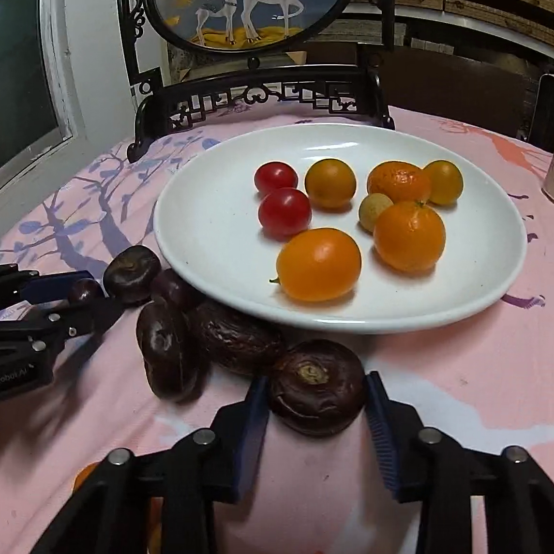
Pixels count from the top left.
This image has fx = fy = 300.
real distance the wrinkled dark fruit at pixel column 318, row 381 to the white oval plate at pixel column 210, row 236 (cm):
13
the wrinkled dark fruit at pixel column 318, row 381 real width (cm):
4
the wrinkled dark fruit at pixel column 318, row 381 depth (from camera) (cm):
11
the white oval plate range from camera (cm):
19
